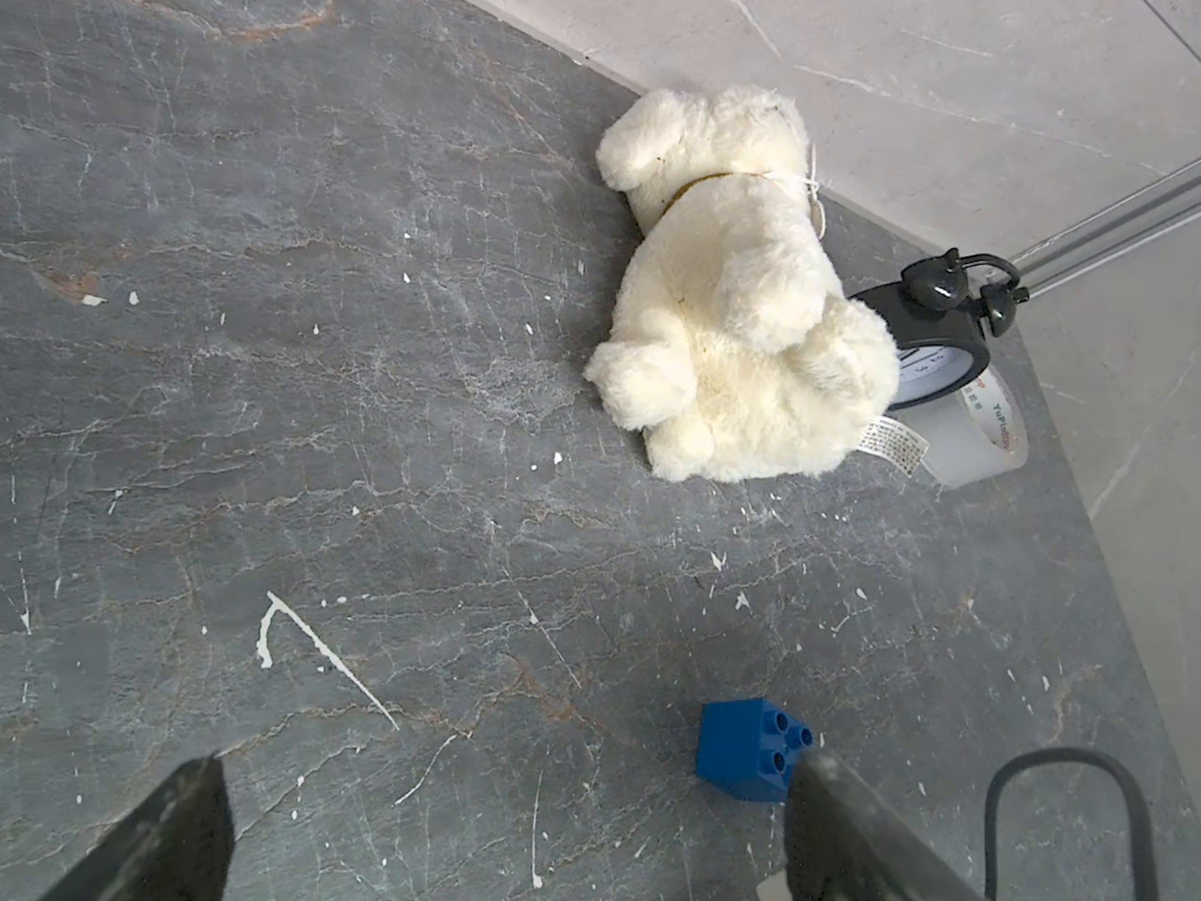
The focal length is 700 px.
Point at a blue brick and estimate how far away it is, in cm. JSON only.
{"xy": [755, 740], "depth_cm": 32.2}
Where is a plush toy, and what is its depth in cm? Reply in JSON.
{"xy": [741, 275], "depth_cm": 30.9}
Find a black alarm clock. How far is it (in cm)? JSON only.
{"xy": [942, 319], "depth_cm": 42.9}
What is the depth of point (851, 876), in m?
0.080
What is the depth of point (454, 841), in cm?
26.7
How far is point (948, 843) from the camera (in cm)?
40.5
